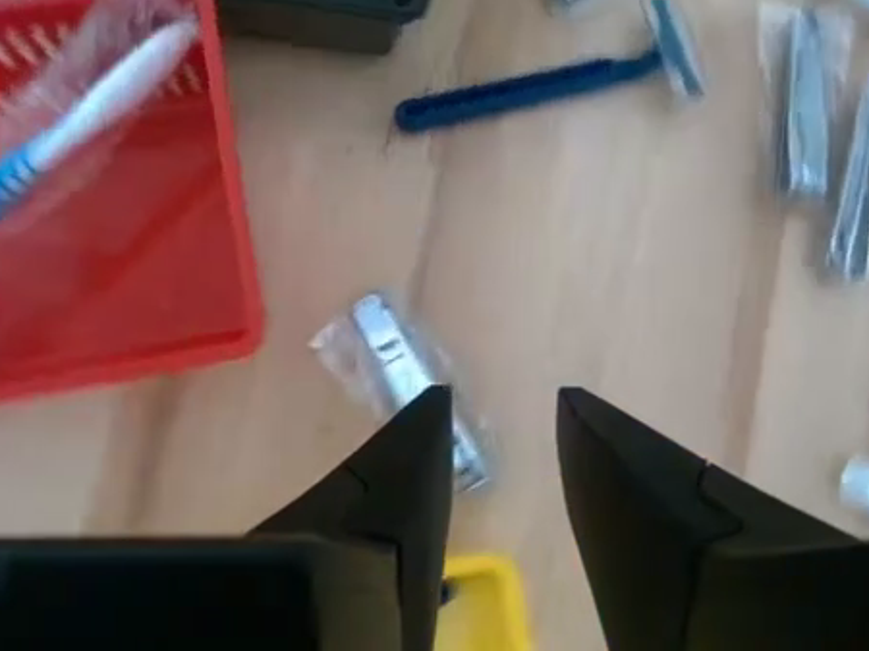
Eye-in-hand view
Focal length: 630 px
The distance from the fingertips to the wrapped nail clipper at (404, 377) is 11 centimetres.
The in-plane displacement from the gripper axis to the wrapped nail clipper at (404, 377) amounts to 3 centimetres left and 4 centimetres down.
